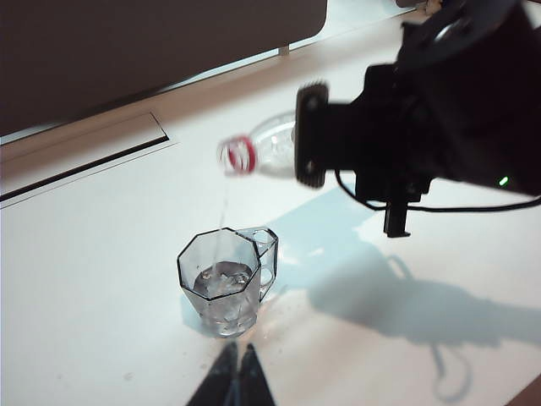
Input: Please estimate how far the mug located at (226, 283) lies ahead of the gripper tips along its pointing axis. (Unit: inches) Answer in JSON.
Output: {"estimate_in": 10.9}
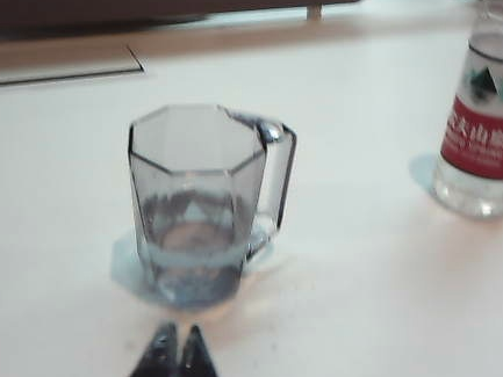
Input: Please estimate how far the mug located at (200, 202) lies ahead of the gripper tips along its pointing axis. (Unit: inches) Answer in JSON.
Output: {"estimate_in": 6.3}
